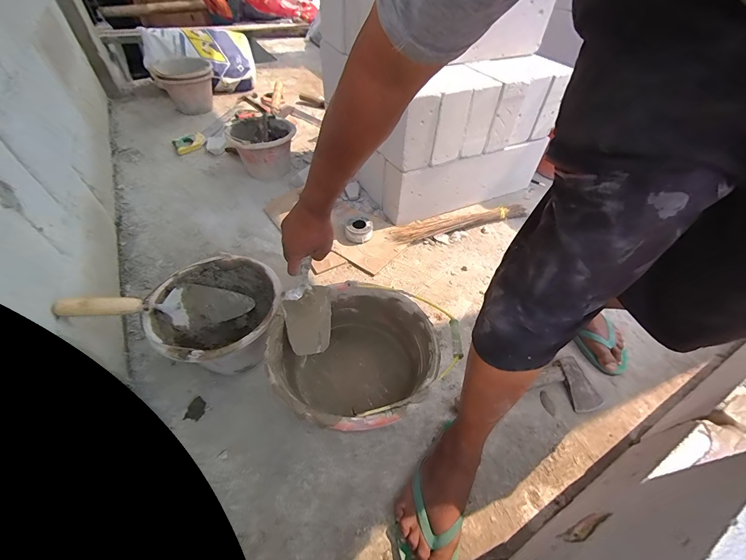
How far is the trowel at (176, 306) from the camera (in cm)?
63.1
